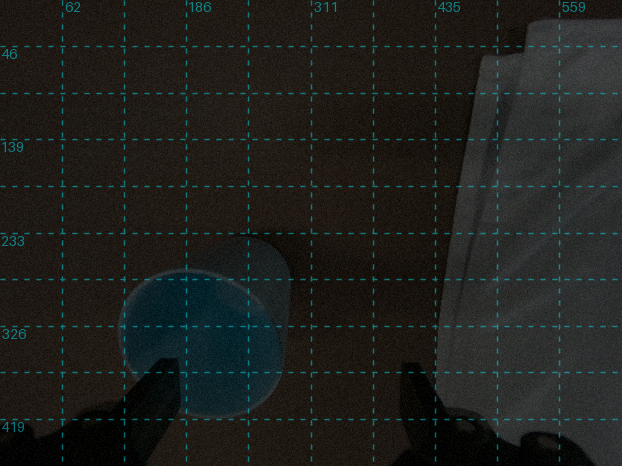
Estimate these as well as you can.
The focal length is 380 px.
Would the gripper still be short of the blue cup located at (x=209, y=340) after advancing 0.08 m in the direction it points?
Nope
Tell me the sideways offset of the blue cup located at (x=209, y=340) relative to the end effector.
0.052 m to the left
